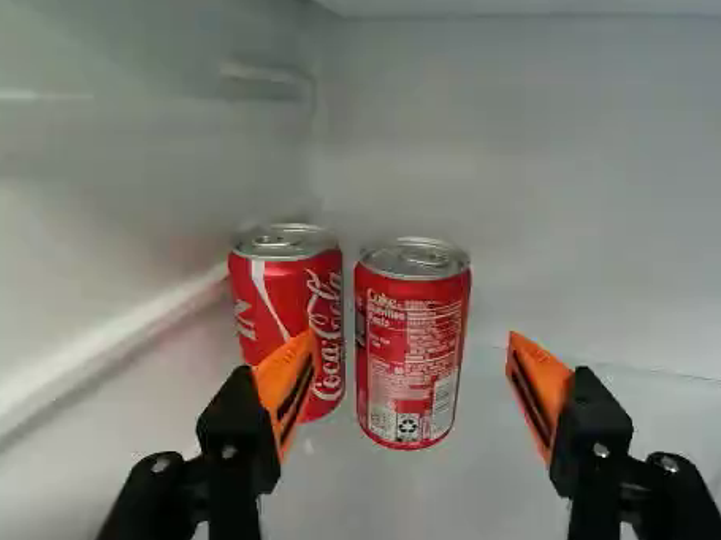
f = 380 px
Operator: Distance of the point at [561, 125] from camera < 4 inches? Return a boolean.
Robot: False
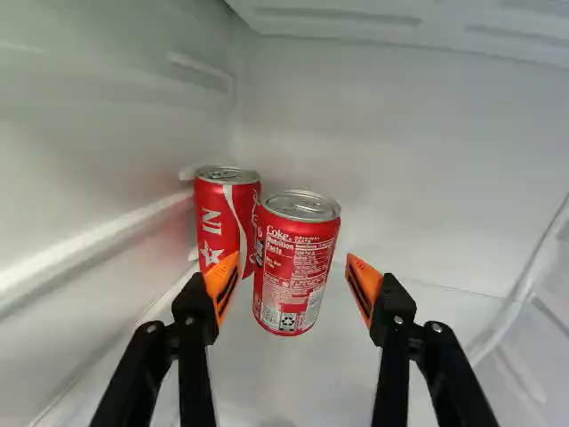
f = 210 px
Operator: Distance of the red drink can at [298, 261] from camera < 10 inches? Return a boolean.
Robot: True
